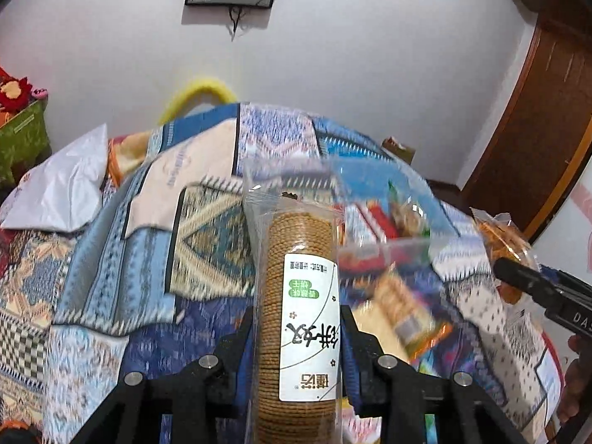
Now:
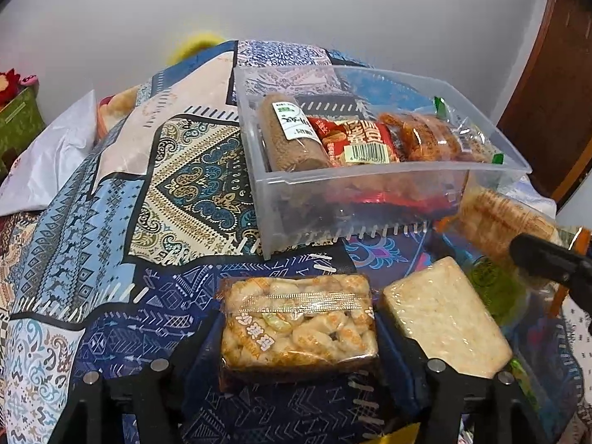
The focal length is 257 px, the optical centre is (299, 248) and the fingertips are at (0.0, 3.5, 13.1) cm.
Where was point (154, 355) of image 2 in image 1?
[190, 356]
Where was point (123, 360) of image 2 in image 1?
[170, 358]
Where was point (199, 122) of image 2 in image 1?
[212, 190]
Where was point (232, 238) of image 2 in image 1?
[239, 282]
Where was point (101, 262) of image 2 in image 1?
[143, 292]
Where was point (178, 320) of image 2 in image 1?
[204, 336]
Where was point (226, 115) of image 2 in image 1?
[232, 185]
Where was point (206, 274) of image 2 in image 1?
[222, 306]
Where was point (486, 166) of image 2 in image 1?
[417, 240]
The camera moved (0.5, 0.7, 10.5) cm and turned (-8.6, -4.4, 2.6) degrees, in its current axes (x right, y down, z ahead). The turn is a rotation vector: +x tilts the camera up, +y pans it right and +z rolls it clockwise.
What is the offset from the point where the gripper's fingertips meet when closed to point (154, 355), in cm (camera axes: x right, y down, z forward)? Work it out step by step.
Same point in image 1: (190, 356)
Lens distortion: too large to triangulate
Depth by eye ~ 12.3 cm
Right of the camera ~ -8.5 cm
Down from the camera ~ 6.3 cm
From the fingertips = (right, down, depth) - fingertips = (-8.5, 6.3, 12.3) - (0.0, 3.5, 13.1) = (-8.5, 2.8, -0.8) cm
Between the fingers? no
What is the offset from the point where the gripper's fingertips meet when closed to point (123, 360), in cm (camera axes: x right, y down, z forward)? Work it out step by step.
Same point in image 1: (170, 358)
Lens distortion: too large to triangulate
Depth by eye ~ 11.2 cm
Right of the camera ~ -10.2 cm
Down from the camera ~ 6.5 cm
From the fingertips = (right, down, depth) - fingertips = (-10.2, 6.5, 11.2) - (0.0, 3.5, 13.1) = (-10.2, 3.0, -1.9) cm
Between the fingers? no
